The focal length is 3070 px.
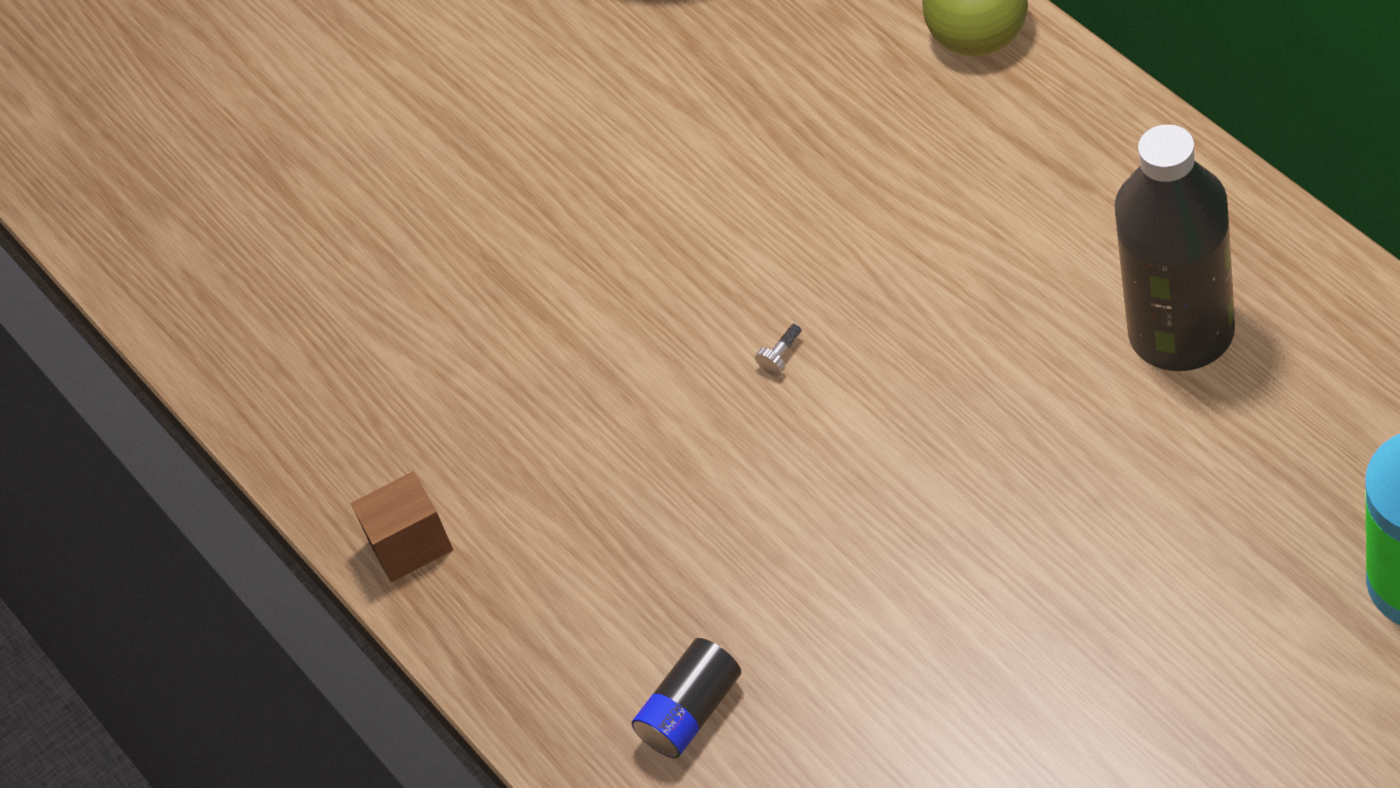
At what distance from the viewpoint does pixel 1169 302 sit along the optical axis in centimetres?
175.3

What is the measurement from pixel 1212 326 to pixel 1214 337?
11 millimetres

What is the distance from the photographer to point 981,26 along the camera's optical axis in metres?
1.934

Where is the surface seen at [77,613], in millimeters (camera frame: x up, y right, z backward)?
(-136, -385, -1902)

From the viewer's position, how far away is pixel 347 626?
100.48 inches

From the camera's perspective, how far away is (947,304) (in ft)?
6.115

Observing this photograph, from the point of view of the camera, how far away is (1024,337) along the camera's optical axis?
6.034 ft

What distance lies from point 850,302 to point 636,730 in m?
0.323

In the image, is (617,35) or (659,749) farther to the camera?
(617,35)

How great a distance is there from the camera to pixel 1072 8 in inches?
107.12

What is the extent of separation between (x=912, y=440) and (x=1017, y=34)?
0.306 meters

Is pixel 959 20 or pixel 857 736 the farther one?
pixel 959 20

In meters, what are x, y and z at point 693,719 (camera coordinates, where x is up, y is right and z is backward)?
(-0.180, -0.004, -1.695)

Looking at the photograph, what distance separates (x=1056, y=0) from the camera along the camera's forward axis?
2737 millimetres

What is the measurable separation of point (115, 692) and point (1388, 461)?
91.3 cm

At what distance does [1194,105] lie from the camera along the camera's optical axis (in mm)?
2643

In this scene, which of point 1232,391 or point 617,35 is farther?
point 617,35
